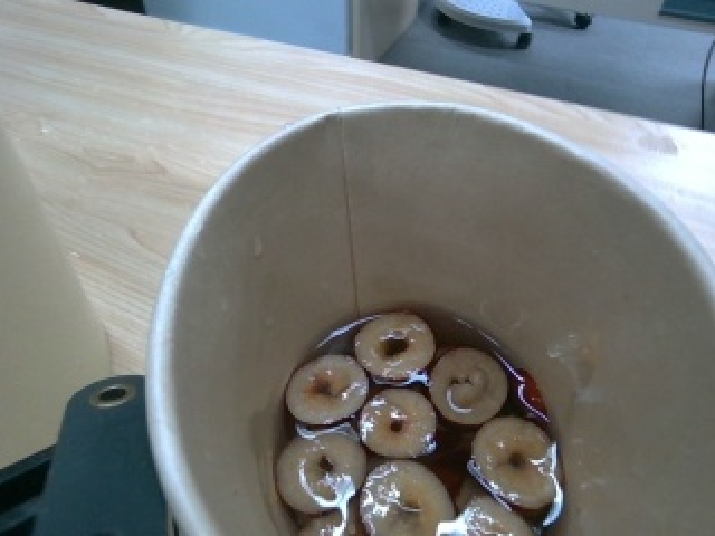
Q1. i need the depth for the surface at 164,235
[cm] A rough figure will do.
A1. 26 centimetres

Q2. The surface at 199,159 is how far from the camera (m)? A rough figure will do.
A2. 0.30 metres

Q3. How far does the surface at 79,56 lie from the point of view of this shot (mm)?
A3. 393 millimetres

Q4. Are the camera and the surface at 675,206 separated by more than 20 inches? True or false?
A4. false

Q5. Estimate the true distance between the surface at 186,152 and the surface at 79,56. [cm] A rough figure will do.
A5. 17 centimetres

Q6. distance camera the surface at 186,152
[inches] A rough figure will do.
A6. 12 inches

